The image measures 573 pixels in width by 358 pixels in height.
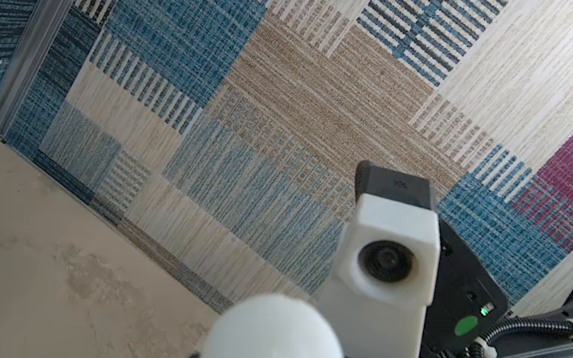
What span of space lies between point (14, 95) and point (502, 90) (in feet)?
2.665

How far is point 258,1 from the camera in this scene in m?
0.642

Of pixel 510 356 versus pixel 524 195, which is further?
pixel 524 195

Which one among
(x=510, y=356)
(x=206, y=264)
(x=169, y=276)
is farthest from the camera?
(x=206, y=264)

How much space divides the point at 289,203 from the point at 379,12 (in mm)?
329

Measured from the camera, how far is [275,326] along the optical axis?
6.7 centimetres

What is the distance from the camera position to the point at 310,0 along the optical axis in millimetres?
633

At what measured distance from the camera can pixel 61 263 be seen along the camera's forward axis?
605 millimetres

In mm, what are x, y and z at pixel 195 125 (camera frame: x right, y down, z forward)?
(-161, -88, 720)

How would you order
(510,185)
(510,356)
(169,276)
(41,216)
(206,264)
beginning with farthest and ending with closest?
1. (206,264)
2. (169,276)
3. (510,185)
4. (41,216)
5. (510,356)

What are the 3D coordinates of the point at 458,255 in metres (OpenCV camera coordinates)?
(0.098, 0.040, 0.254)

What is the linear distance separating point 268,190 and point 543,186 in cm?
43.9

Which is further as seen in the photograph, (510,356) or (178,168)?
(178,168)

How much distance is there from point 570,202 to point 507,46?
0.841 ft

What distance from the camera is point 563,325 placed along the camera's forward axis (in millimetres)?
390

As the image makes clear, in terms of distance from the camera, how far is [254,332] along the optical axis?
0.220 ft

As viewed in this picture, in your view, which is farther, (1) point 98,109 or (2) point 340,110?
(1) point 98,109

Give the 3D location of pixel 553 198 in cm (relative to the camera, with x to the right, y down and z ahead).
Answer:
(41.8, 2.4, 69.2)

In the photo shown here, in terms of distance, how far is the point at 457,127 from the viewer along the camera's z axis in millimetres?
669

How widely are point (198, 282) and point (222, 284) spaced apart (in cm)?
4.5

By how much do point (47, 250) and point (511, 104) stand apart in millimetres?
716

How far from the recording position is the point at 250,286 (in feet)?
2.645

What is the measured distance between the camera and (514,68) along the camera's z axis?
24.90 inches
